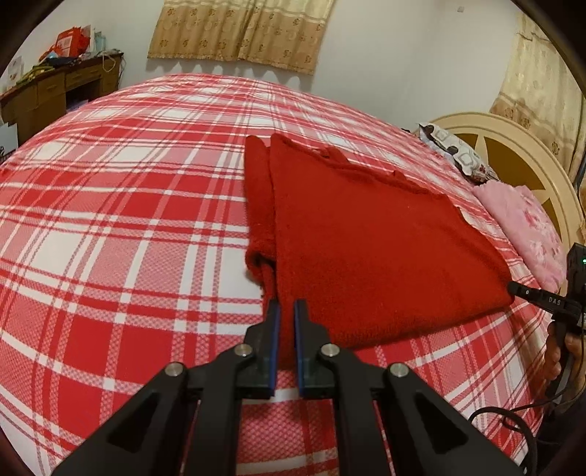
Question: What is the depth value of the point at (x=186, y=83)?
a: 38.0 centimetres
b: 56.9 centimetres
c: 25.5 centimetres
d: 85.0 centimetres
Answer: b

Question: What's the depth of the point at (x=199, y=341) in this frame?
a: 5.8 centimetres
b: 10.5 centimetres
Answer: b

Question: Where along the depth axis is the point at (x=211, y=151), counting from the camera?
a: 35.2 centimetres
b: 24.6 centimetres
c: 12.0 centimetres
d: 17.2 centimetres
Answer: b

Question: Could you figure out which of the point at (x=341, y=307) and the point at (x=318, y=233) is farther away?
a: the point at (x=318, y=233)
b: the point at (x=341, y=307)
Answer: a

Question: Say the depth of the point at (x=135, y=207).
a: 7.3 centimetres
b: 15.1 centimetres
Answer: b

